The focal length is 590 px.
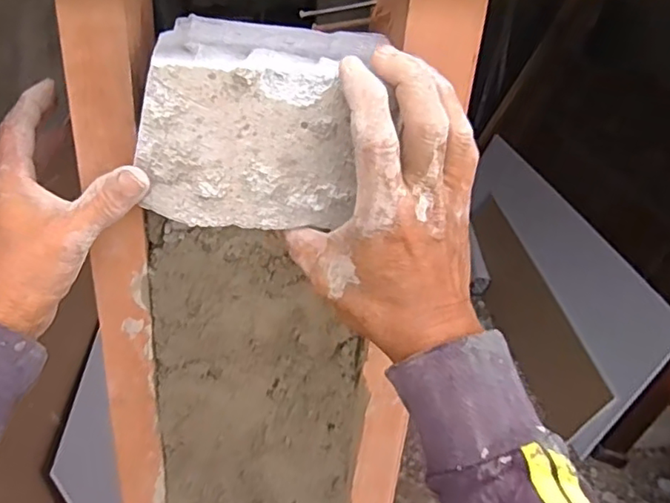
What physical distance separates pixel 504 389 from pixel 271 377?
213 mm

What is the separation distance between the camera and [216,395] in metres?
0.502

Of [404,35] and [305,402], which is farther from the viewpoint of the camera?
[305,402]

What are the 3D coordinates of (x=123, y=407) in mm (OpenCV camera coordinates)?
(-180, 128, 498)

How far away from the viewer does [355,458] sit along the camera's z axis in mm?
574

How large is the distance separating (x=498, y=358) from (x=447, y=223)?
3.12 inches

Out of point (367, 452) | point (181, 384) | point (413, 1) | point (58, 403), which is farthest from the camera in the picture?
point (58, 403)

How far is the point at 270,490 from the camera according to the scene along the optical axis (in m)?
0.587

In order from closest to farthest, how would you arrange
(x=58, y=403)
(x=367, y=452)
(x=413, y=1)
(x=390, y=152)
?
(x=390, y=152), (x=413, y=1), (x=367, y=452), (x=58, y=403)

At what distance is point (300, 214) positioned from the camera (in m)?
0.369

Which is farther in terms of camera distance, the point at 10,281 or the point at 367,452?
the point at 367,452

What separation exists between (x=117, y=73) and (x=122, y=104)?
0.066 ft

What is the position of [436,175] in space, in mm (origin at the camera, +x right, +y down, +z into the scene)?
(52, -43, 325)

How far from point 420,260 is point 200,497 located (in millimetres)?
375

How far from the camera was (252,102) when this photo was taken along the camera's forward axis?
0.320 meters

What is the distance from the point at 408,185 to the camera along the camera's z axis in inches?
12.85

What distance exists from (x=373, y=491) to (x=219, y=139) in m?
0.407

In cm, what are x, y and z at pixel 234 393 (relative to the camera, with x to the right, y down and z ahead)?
(-8.7, 11.4, 50.4)

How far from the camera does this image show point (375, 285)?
340mm

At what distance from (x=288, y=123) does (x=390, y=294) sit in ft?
0.364

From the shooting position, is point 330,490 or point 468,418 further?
point 330,490

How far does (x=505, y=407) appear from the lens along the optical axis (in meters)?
0.339

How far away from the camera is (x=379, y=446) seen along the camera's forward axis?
0.571 metres
